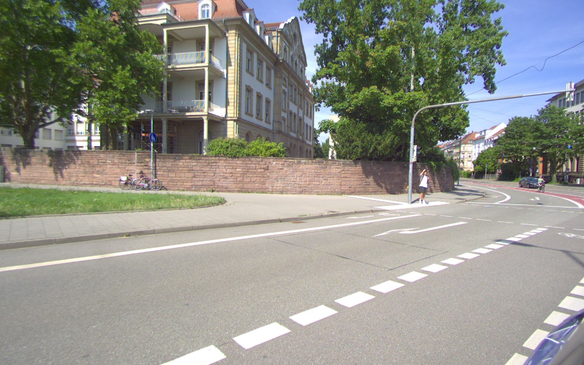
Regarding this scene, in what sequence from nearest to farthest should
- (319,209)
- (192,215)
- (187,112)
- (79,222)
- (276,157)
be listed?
(79,222)
(192,215)
(319,209)
(276,157)
(187,112)

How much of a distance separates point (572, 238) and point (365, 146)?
14388 millimetres

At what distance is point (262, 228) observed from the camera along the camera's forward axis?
926 cm

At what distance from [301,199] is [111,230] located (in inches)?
412

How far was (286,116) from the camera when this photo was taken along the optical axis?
46.2 m

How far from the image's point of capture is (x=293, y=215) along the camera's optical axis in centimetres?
1141

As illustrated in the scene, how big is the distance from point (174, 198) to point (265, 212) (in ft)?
15.4

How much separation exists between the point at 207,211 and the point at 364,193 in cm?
1371

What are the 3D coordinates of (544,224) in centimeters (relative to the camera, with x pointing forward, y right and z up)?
(1047, 822, -132)

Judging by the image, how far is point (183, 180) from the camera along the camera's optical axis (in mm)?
19938

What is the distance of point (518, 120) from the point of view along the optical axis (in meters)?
77.3

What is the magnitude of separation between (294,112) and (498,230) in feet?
141

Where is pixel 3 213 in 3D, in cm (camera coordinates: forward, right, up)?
(867, -764, -79)

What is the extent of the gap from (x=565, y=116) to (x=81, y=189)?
79350mm

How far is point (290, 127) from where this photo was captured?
162ft

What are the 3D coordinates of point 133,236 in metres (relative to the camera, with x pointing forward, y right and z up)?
(7.72, -3.75, -1.23)

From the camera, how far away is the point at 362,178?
2234cm

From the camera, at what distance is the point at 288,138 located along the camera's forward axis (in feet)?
153

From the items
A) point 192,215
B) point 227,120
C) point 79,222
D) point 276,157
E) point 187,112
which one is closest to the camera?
point 79,222

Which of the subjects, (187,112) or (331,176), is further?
(187,112)

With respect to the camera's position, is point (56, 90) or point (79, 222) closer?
point (79, 222)

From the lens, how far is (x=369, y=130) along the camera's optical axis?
21.4 metres

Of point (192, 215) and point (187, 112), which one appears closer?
point (192, 215)
